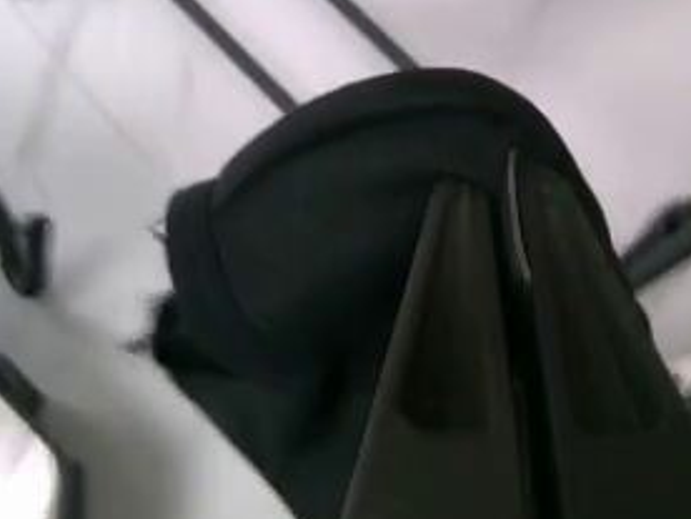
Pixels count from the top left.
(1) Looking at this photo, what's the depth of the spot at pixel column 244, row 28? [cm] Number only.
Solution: 93.0
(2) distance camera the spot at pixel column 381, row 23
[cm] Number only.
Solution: 94.9
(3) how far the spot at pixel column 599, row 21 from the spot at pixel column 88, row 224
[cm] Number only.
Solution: 64.5
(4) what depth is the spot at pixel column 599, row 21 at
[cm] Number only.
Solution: 97.5
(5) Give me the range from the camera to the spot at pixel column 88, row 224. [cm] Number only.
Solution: 84.7
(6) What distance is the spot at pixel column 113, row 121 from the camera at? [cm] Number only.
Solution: 88.4
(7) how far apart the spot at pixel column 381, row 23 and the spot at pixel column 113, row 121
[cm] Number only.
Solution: 32.4
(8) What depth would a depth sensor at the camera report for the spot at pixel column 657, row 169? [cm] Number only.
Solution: 91.9
